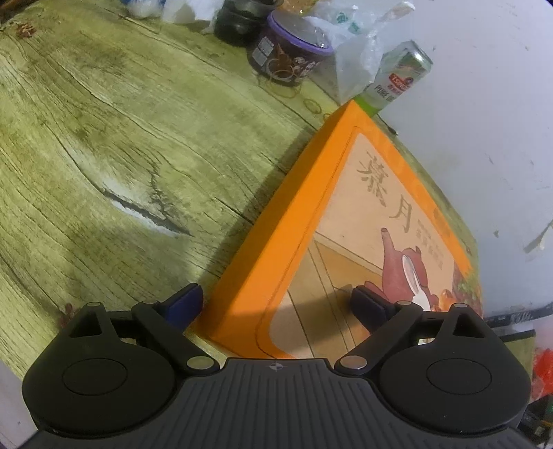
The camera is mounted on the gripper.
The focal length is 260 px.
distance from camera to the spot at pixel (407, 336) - 7.7 centimetres
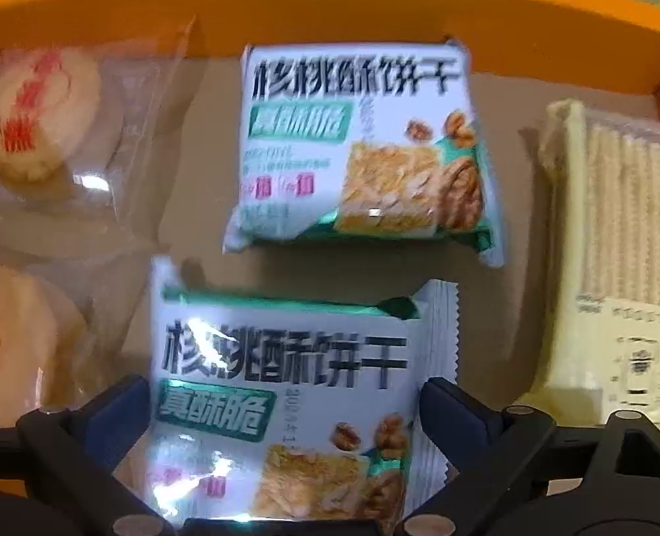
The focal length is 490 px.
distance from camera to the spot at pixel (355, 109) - 16.5 centimetres
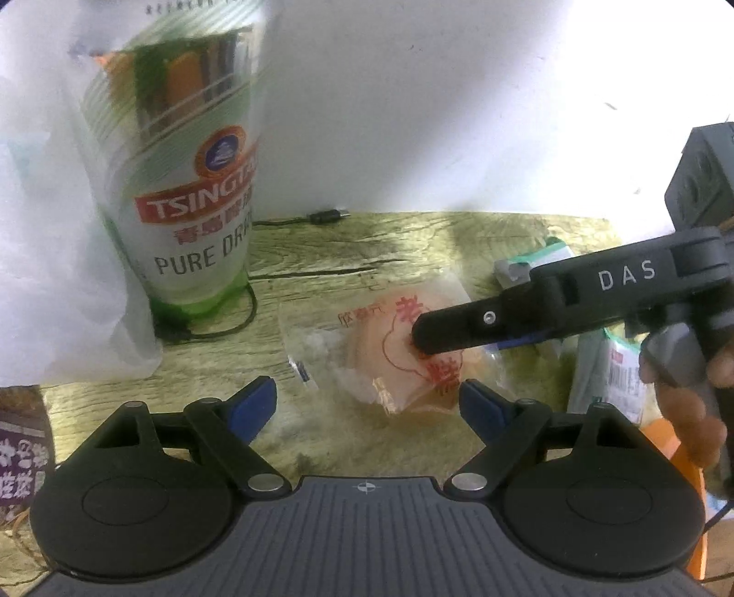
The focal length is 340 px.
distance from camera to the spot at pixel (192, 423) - 8.1 centimetres
